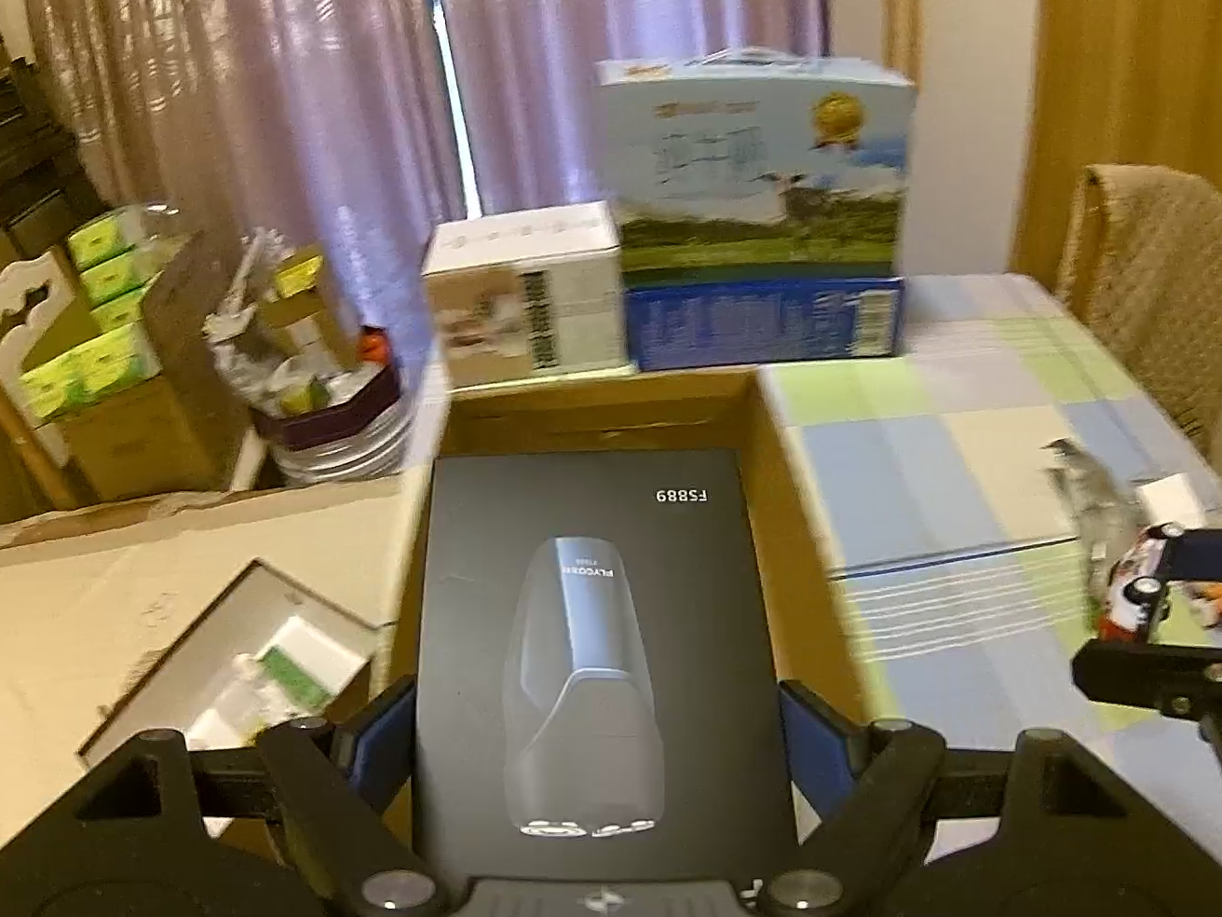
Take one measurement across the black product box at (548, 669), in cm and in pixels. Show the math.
Actual span: about 7.4 cm
Endpoints: (419, 669), (773, 669)
Span in pixels = 773 - 419 = 354 px
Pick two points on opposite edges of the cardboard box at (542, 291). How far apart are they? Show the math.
Actual span: about 17.9 cm
Endpoints: (429, 306), (620, 282)
Span in pixels = sqrt((620 - 429)^2 + (306 - 282)^2) = 193 px
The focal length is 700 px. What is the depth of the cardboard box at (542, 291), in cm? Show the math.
Distance = focal length * actual span / span in pixels = 700 * 17.9 / 193 = 64.9 cm
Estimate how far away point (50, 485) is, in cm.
103.4
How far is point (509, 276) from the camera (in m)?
0.606
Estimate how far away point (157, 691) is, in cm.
67.1
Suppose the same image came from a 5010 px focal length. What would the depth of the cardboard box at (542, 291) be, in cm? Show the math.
Distance = focal length * actual span / span in pixels = 5010 * 17.9 / 193 = 464.7 cm
